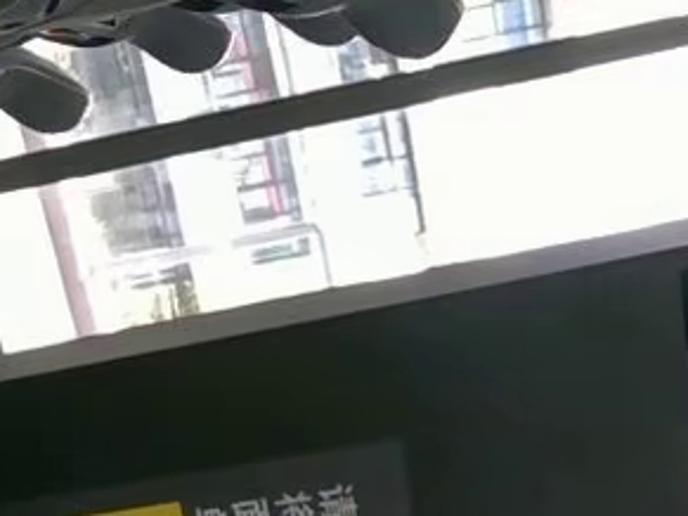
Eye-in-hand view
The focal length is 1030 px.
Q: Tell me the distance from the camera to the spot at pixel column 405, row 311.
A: Roughly 313 millimetres
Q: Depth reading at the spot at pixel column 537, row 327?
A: Roughly 317 millimetres
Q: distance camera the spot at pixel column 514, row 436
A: Roughly 323 millimetres
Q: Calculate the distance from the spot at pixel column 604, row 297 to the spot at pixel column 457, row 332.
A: Roughly 44 millimetres
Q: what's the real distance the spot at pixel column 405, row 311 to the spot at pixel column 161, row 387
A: Roughly 78 millimetres
